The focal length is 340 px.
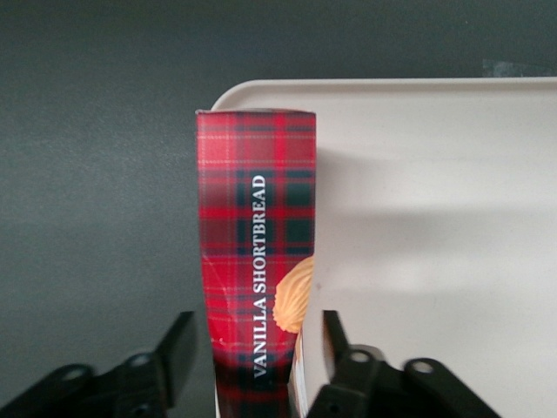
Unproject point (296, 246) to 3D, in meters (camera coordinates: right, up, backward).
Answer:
(0.005, -0.011, -0.113)

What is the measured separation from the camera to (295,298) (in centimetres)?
11.4

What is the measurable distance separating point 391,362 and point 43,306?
9.12 inches

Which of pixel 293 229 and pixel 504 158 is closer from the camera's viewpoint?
pixel 293 229

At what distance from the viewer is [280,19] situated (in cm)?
21.1

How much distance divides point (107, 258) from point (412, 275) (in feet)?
0.655

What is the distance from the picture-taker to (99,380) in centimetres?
10.9

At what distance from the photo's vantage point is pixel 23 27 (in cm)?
20.5

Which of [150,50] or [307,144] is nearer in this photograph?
[307,144]

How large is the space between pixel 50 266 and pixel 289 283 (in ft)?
0.598

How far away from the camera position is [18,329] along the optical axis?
217mm

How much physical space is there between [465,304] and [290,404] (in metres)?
0.165

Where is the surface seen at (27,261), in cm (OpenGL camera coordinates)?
(-16.2, -3.1, -21.4)

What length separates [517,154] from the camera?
223mm

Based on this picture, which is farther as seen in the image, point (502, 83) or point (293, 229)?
point (502, 83)

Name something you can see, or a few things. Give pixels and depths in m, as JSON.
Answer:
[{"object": "red cookie box", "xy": [256, 252], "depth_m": 0.112}, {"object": "tray", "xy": [435, 261], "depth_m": 0.225}]

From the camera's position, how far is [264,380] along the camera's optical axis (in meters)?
0.115

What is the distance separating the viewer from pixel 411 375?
0.330 feet
